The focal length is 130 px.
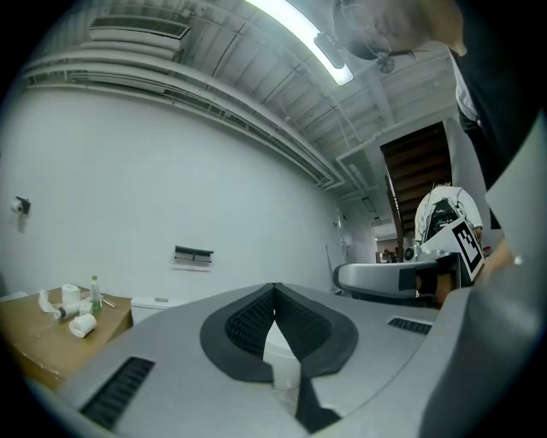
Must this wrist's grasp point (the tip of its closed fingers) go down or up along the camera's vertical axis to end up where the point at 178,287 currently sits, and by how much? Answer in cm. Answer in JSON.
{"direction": "down", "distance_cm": 46.3}

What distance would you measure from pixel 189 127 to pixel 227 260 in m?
1.472

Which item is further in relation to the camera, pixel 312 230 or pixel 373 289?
pixel 312 230

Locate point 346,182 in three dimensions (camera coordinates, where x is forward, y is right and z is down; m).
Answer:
(2.378, 1.546, -0.741)

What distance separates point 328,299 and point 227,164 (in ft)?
4.880

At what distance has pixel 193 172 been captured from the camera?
1.062 metres

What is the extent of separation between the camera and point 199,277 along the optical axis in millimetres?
908

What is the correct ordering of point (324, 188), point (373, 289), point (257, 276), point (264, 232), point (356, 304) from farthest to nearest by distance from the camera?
point (324, 188)
point (264, 232)
point (257, 276)
point (373, 289)
point (356, 304)

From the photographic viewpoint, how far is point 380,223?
147.40 inches

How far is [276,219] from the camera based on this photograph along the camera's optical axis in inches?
61.79

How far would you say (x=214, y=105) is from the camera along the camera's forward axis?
1.149 meters

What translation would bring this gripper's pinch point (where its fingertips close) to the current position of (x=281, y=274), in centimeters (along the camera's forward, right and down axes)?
(131.7, 11.5, 58.9)

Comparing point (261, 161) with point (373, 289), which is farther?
point (261, 161)

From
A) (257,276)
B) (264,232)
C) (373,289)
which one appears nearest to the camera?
(373,289)

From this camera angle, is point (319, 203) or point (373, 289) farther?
point (319, 203)

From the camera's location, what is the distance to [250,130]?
1.487 meters

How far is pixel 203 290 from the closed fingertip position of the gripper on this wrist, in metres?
1.097

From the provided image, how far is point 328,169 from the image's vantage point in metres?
2.188

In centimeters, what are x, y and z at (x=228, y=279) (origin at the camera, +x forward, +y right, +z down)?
(105.1, -37.4, 53.5)

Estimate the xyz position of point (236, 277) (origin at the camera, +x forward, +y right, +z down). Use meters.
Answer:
(1.098, -0.316, 0.537)

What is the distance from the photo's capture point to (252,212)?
1.378 meters

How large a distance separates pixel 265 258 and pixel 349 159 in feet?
7.311

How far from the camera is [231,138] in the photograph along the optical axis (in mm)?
1430

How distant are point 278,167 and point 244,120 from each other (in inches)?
31.60

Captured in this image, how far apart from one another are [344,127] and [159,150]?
7.722 ft

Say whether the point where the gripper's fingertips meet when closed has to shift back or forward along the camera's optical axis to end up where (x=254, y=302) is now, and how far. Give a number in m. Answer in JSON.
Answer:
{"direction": "back", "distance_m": 0.026}

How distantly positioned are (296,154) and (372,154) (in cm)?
134.1
